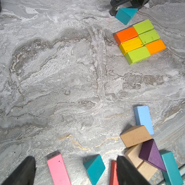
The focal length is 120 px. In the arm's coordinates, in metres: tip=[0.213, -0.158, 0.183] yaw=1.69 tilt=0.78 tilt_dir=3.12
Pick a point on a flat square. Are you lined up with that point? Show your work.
Flat square: at (139, 41)
Spot straight below the gripper: (65, 145)
Gap right in the image ≈ 0.192 m
Gap up in the image ≈ 0.244 m
Image right, in the arm's axes = (cos(yaw), sin(yaw)) = (cos(1.69), sin(1.69)) = (-0.119, 0.993)
Image up, in the arm's axes = (-sin(yaw), cos(yaw)) = (-0.993, -0.119)
Move = gap right * image right + gap up * image up = 0.192 * (-0.119, 0.993) + 0.244 * (-0.993, -0.119) = (-0.265, 0.162) m
New position = tip + move = (0.213, -0.158) + (-0.265, 0.162) = (-0.052, 0.004) m
Distance to move = sqrt((-0.265)^2 + 0.162^2) = 0.311 m
Lined up (within 0.02 m)? 0.311 >= 0.02, so no
